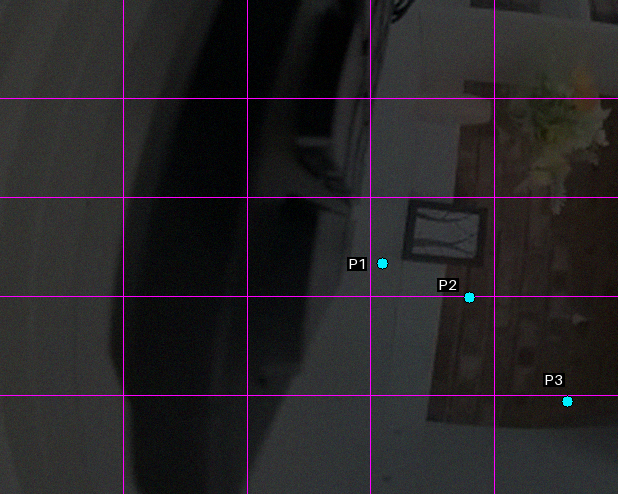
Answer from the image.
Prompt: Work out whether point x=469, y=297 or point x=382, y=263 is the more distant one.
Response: Looks like point x=469, y=297.

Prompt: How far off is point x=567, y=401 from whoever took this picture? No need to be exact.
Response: That's 575 mm.

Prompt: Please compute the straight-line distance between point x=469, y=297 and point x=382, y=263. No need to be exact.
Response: The distance is about 324 mm.

